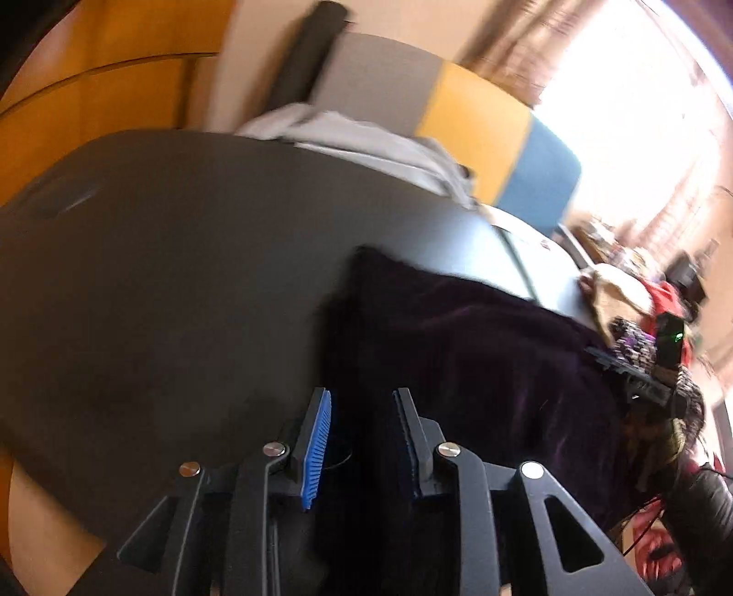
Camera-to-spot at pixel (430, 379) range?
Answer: From where the picture was taken, the spot at pixel (430, 379) is about 18.6 centimeters away.
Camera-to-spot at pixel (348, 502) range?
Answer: From where the picture was taken, the spot at pixel (348, 502) is about 13.0 centimeters away.
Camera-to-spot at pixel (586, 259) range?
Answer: From where the picture was taken, the spot at pixel (586, 259) is about 85.3 centimeters away.
